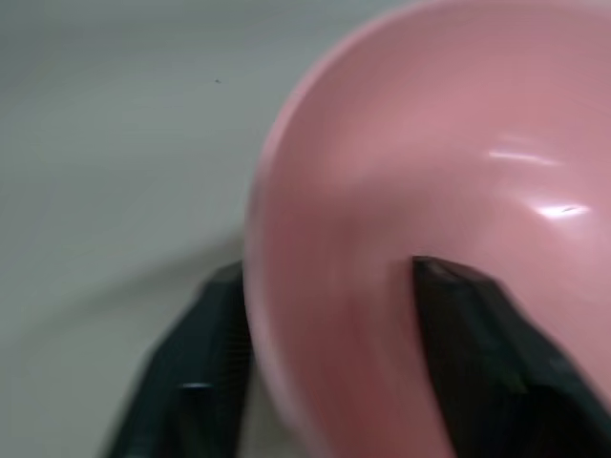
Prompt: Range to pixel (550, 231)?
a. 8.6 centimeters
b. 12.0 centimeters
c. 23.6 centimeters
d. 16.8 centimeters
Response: b

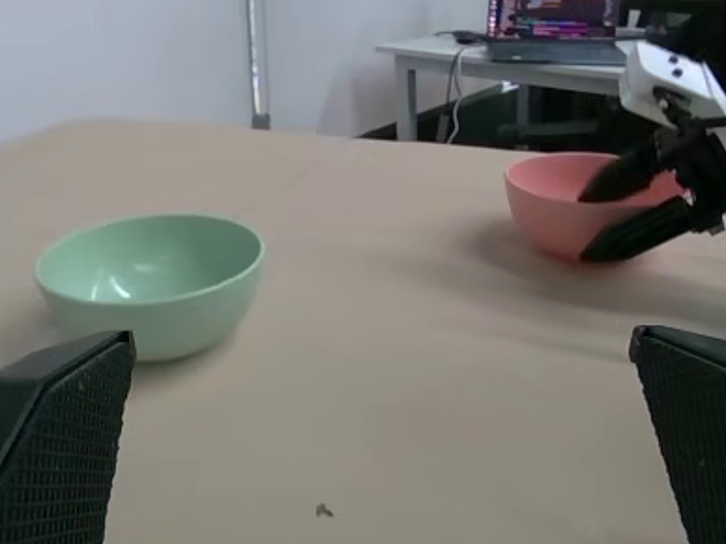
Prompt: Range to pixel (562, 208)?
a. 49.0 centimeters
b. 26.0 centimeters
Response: a

